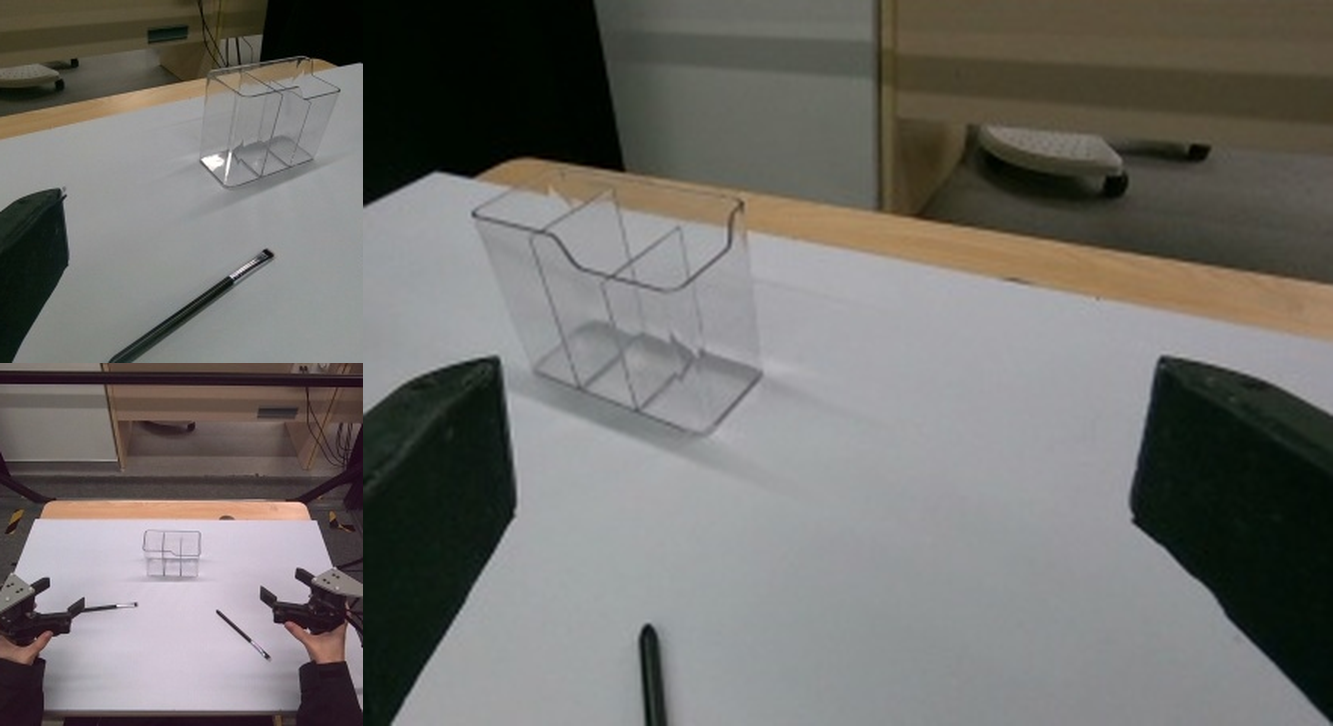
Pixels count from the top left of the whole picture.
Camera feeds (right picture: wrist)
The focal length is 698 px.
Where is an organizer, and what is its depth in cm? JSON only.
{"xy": [624, 302], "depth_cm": 31.4}
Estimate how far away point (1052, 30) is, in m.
1.290
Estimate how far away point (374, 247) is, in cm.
56.0
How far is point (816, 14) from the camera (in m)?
1.459
